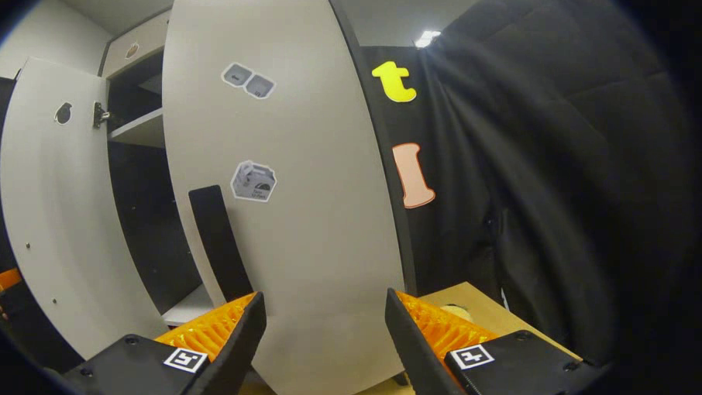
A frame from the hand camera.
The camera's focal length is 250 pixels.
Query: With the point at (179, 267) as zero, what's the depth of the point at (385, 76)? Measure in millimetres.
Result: 562
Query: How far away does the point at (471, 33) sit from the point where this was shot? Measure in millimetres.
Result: 736
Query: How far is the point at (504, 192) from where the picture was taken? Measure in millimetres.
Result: 882
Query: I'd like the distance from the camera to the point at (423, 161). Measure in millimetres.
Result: 1040
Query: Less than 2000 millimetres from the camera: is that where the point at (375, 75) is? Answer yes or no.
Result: Yes
